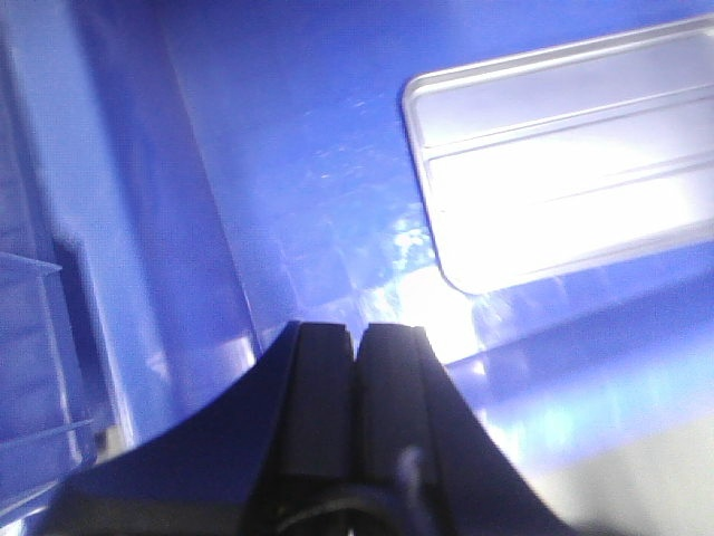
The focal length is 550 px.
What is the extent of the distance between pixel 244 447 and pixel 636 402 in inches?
6.59

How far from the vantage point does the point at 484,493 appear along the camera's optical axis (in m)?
0.061

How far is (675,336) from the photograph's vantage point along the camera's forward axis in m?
0.202

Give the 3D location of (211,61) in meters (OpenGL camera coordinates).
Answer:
(-0.090, 0.123, -0.375)

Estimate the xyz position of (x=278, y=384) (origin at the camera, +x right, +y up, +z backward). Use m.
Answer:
(-0.010, -0.021, -0.083)

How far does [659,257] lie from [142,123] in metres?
0.305

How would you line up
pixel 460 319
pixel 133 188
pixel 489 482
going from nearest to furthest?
pixel 489 482 < pixel 133 188 < pixel 460 319

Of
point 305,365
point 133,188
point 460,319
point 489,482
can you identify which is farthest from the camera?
point 460,319

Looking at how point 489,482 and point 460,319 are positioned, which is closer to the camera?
point 489,482

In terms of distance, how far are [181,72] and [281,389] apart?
0.335 m

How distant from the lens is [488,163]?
14.40 inches

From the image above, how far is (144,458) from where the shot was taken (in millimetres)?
62

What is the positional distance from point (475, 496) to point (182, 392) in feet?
0.496

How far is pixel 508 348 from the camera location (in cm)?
31.9

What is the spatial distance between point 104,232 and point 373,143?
0.669ft

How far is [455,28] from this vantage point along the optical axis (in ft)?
1.191

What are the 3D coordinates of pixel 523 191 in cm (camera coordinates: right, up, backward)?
(12.0, 3.4, -36.9)

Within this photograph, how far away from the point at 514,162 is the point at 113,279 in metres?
0.273

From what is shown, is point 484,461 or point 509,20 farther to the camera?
point 509,20

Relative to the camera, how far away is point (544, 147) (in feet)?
1.219

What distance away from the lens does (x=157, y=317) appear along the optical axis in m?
0.190

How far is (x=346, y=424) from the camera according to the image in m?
0.078

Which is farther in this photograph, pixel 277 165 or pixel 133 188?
pixel 277 165
